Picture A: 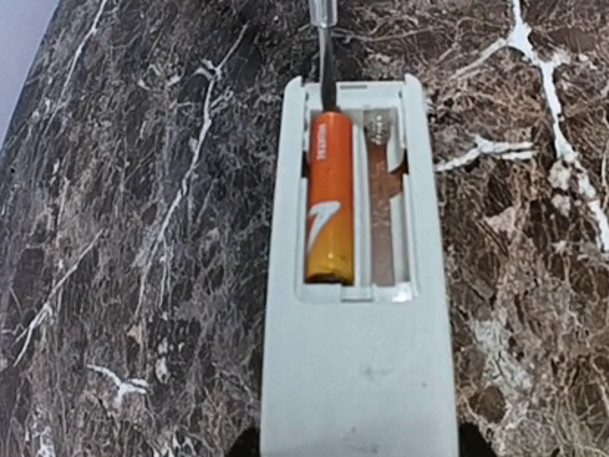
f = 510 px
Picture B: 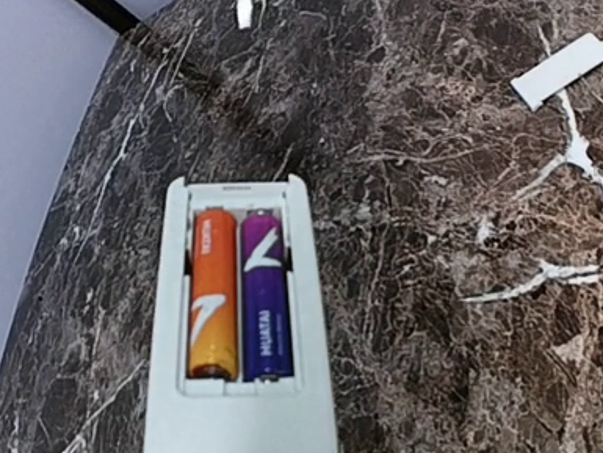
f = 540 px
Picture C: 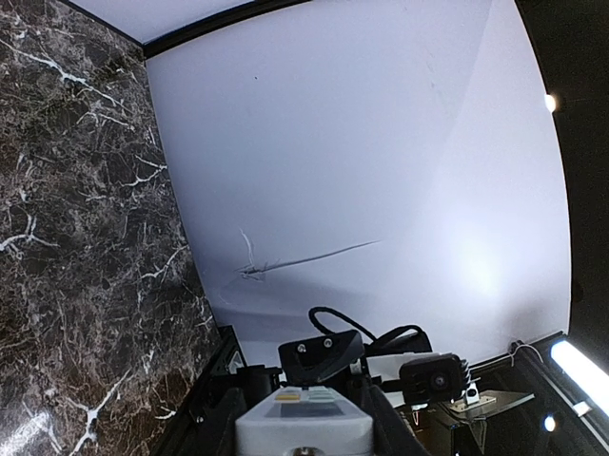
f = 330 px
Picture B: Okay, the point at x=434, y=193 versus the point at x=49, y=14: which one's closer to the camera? point at x=434, y=193
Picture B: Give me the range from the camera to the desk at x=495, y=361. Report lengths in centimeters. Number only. 23.8
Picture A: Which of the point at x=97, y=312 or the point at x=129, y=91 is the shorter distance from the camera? point at x=97, y=312
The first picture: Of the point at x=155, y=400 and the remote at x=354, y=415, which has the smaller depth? remote at x=354, y=415
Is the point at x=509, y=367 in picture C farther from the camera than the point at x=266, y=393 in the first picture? yes
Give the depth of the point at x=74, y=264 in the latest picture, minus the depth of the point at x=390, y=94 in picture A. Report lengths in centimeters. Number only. 22.3
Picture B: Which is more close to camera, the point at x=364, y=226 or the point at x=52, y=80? point at x=364, y=226
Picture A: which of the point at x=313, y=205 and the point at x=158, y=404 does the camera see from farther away point at x=158, y=404
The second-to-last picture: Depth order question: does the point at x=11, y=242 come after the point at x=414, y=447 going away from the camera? yes
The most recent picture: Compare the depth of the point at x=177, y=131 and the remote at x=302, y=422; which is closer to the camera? remote at x=302, y=422
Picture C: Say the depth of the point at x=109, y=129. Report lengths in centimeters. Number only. 46.8
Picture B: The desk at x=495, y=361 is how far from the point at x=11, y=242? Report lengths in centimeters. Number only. 60.1
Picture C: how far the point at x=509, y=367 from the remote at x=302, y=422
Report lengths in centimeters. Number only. 93.4
